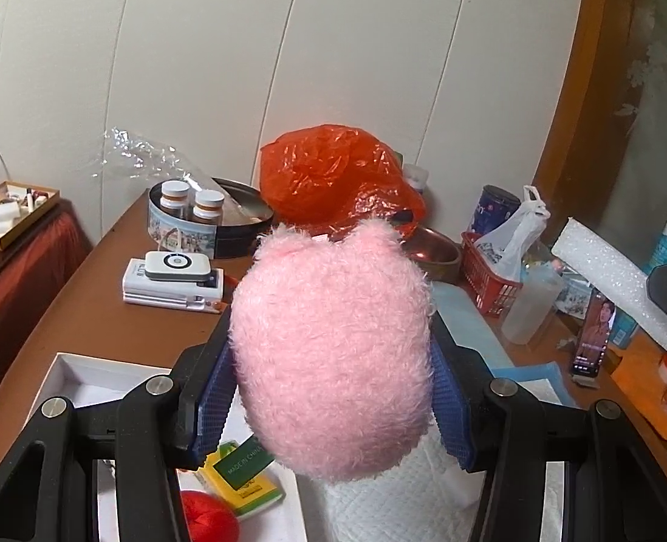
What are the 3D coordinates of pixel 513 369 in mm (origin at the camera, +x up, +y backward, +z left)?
(-174, -568, -302)

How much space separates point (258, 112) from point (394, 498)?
2.573 feet

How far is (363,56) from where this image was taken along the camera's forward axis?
751mm

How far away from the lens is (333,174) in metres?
0.647

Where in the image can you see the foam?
(613, 284)

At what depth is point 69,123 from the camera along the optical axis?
707 mm

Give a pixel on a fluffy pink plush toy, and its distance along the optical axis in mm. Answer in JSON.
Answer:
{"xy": [331, 350], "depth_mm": 92}

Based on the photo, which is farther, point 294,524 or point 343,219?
point 343,219

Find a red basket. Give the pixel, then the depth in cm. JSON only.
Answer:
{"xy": [492, 277], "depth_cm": 67.2}

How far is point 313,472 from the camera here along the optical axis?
88 millimetres

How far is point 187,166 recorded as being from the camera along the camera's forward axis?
2.404 feet

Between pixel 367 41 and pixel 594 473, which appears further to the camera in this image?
pixel 367 41

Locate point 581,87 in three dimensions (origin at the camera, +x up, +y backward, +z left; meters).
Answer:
(0.476, -0.763, -0.685)

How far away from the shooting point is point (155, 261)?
49.5 cm

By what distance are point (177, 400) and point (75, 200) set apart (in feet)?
3.299

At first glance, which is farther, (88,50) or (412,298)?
(88,50)

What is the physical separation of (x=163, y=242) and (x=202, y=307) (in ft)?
0.646

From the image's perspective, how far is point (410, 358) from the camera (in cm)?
9.3

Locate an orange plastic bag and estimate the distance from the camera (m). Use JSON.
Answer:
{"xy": [334, 181], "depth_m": 0.651}

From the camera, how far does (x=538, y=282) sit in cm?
59.1

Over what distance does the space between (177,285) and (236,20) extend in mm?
592
